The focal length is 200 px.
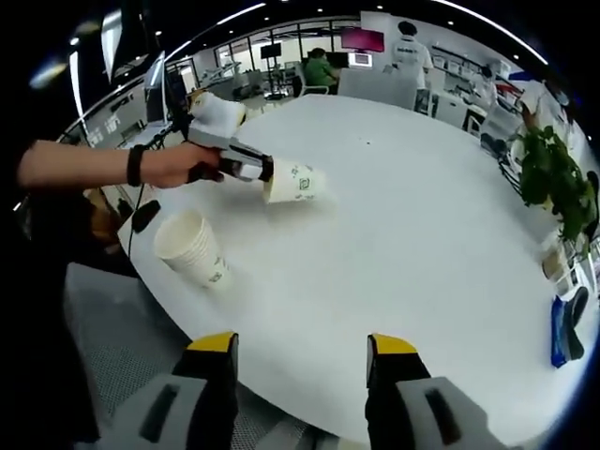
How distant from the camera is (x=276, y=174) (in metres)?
0.27

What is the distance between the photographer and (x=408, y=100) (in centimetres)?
71.6

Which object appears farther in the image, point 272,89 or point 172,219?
point 272,89

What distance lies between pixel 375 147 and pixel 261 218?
0.38m

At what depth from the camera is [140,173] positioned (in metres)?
0.21

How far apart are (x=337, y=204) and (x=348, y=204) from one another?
19mm

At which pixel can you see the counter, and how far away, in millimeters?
(422, 225), 306 millimeters

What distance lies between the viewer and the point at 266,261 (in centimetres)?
29.4

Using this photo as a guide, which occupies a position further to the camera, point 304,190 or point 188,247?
point 304,190

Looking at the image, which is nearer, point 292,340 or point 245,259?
point 292,340

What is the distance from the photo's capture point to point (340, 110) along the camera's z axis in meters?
0.70

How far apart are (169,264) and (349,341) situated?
23.1cm

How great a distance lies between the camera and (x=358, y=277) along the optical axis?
0.865 ft

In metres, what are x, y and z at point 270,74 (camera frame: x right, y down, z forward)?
(-0.732, -3.979, 3.433)

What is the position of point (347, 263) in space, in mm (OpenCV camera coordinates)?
(67, 34, 278)

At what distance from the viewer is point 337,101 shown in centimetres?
80.2

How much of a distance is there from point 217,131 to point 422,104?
2548 millimetres

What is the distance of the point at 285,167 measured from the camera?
0.28 m
